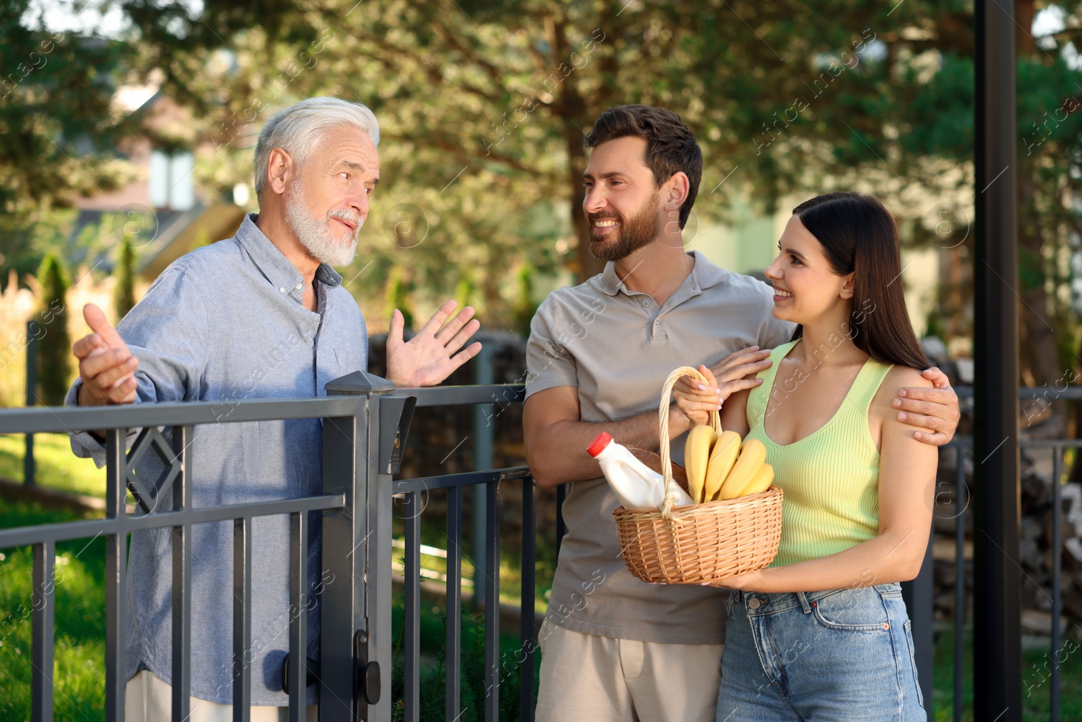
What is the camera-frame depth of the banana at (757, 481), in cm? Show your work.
Opposite edges: (767, 463), (742, 496)
Actual size across the line of sight ≈ 8.1 cm
Apparent size = √((767 − 742)² + (496 − 463)²) = 41 px
Focal length ≈ 1030 px
Distance from the camera = focal length × actual size / apparent size = 1030 × 8.1 / 41 = 203.5 cm
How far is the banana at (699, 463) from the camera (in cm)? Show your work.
Opposite edges: (711, 426), (693, 500)
Actual size across the line of sight ≈ 14.8 cm
Apparent size = √((711 − 693)² + (500 − 426)²) = 76 px
Distance from the camera = focal length × actual size / apparent size = 1030 × 14.8 / 76 = 200.6 cm
